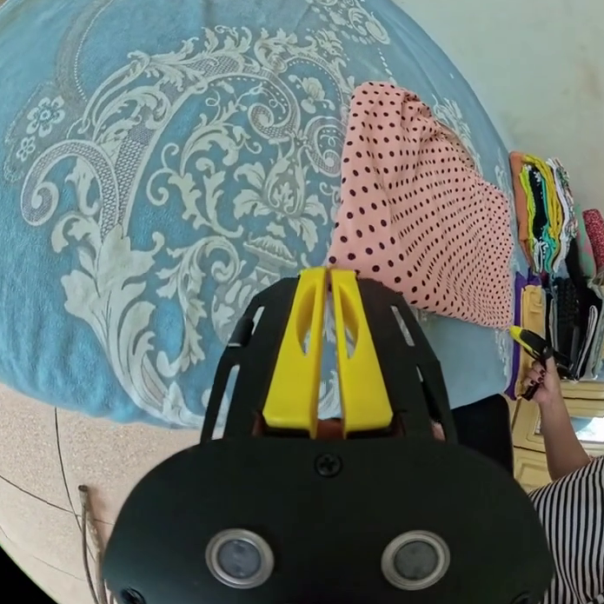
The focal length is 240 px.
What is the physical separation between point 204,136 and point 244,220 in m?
0.092

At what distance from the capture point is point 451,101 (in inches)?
18.72

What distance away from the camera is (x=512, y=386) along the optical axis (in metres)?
0.633

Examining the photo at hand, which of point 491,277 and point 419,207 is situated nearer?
point 419,207

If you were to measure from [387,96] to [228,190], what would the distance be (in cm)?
29.6

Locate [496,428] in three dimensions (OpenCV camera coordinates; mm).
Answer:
(556, 390, 519)

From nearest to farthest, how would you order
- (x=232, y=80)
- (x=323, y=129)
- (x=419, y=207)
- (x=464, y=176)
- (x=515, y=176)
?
(x=232, y=80) < (x=323, y=129) < (x=419, y=207) < (x=464, y=176) < (x=515, y=176)

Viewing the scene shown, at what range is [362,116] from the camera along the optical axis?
0.860ft

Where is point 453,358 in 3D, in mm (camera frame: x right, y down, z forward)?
(288, 115, 409)

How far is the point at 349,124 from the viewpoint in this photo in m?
0.263

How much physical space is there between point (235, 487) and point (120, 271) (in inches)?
7.14

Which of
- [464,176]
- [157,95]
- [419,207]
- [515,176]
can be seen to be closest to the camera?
[157,95]

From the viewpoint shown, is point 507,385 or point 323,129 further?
point 507,385

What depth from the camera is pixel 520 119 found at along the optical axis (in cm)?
62.7

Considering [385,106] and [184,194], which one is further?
[385,106]

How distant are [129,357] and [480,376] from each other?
66.7 cm

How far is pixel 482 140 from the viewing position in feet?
1.954

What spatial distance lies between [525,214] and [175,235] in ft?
4.051

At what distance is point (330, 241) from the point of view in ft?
0.861

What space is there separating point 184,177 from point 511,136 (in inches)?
57.12

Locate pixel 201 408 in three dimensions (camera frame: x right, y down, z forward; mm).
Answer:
(-86, 90, 189)

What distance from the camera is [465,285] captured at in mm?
396

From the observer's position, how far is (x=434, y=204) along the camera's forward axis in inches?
13.58
